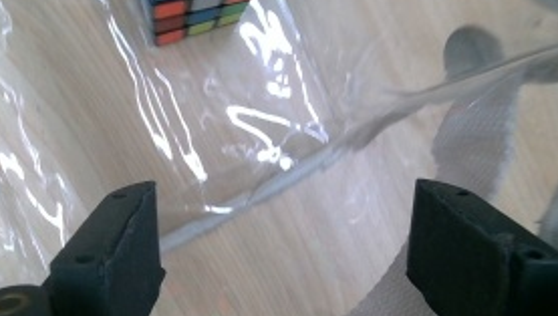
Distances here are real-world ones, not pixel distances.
(1) Measure the straight-line distance from the point at (345, 113) to the point at (361, 7).
Solution: They're about 2.9 inches apart.
(2) How far does the point at (554, 284) sit from the point at (37, 220)?
Solution: Around 9.4 inches.
(3) Which is further into the scene, the point at (37, 220) or the point at (361, 7)?
Solution: Looks like the point at (361, 7).
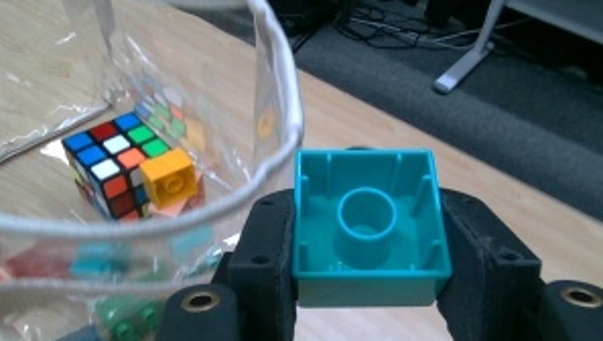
(4) Measure the straight-line distance from the point at (551, 19) to the point at (457, 11).
Solution: They're about 17.9 inches apart.
(5) How far does the point at (323, 281) sit from the point at (317, 163)?
Solution: Around 1.1 inches.
(6) Which is further into the scene, the point at (317, 163) or the point at (551, 19)?
Solution: Looks like the point at (551, 19).
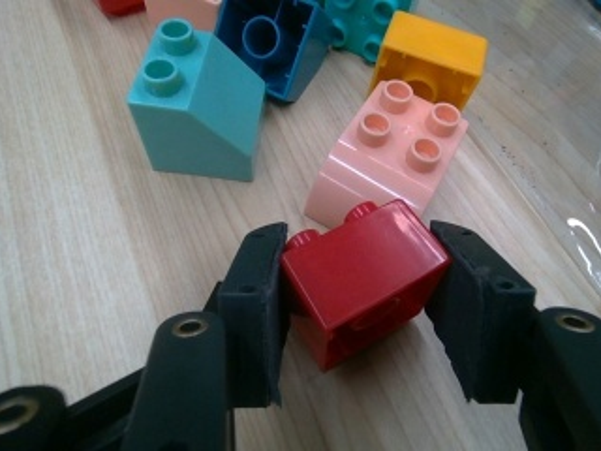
(7) Measure the straight-line distance from the point at (47, 354) to the point at (89, 173).
Solution: They're about 2.1 inches apart.
(8) How far does the point at (30, 155) sit from the point at (509, 117)?
Solution: Around 6.6 inches.
(9) Which is further into the scene, the point at (30, 155) or the point at (186, 85)?
Solution: Looks like the point at (30, 155).
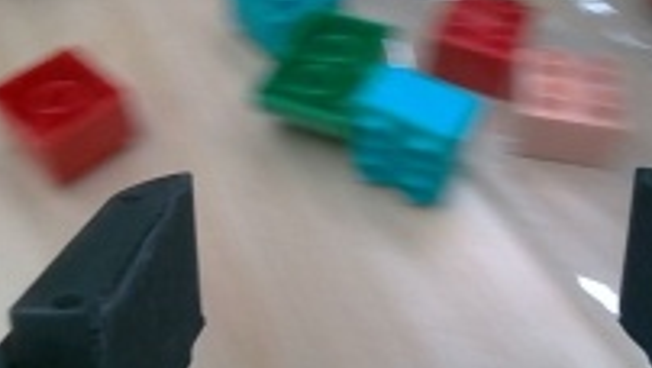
(10) Measure the straight-line distance from the point at (88, 208) to the point at (33, 14).
Solution: They're about 3.9 inches apart.
(11) How far does the point at (269, 343) sit from the point at (224, 172)?
Solution: Around 2.4 inches.
(12) Which is further into the scene, the point at (269, 343) or the point at (33, 14)?
Solution: Looks like the point at (33, 14).
